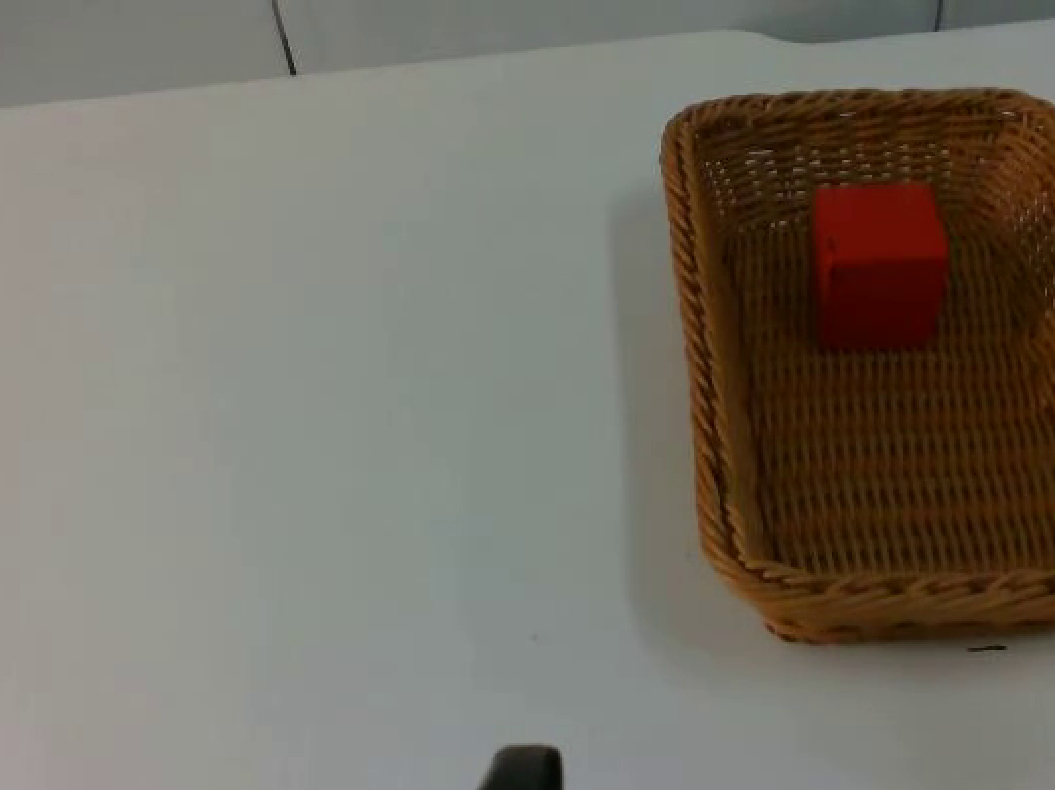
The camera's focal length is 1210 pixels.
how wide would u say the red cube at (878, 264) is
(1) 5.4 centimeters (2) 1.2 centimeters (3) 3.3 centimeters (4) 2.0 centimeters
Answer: (1)
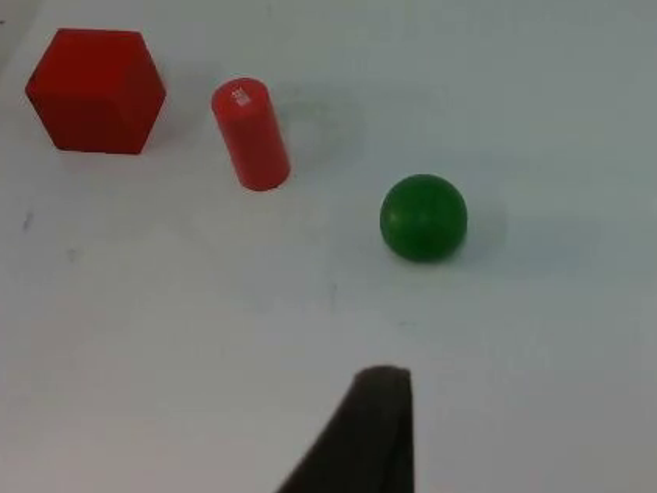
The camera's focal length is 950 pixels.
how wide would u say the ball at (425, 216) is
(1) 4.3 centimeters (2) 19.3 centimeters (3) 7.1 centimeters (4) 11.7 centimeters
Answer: (1)
